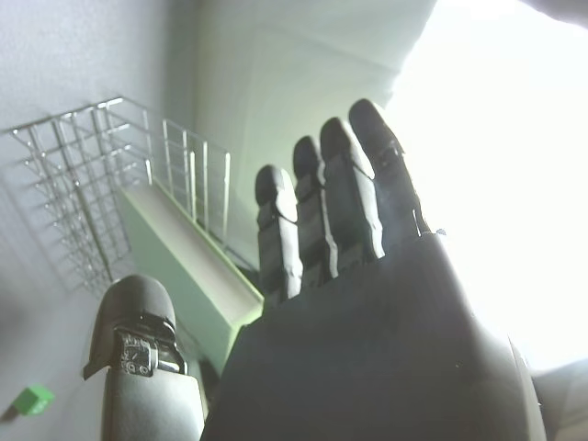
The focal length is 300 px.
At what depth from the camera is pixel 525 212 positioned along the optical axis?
0.454 metres

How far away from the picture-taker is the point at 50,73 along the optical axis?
25.3 centimetres

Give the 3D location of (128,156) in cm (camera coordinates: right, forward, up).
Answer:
(-23.1, 37.6, 9.1)

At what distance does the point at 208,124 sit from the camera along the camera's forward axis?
458 millimetres

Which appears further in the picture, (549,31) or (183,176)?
(183,176)

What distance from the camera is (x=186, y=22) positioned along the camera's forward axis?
1.147 ft

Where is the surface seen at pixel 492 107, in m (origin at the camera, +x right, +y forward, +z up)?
(0.229, 0.374, 0.154)

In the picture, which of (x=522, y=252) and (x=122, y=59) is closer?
(x=122, y=59)

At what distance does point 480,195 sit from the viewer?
449mm

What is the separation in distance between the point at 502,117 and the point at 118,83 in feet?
1.491

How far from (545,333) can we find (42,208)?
0.868m

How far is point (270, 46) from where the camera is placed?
37.8 cm

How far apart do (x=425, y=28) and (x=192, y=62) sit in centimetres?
29.2

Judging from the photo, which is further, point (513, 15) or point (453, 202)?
point (453, 202)

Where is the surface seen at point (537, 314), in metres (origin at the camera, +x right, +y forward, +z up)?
(0.450, 0.587, -0.171)

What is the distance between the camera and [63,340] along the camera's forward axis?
1.419 ft

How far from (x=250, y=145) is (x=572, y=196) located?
48.3cm

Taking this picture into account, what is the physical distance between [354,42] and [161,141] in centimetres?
28.3

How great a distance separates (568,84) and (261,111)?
38.6cm

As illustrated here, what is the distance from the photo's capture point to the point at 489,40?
1.100 ft

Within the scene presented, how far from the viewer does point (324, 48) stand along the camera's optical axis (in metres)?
0.370
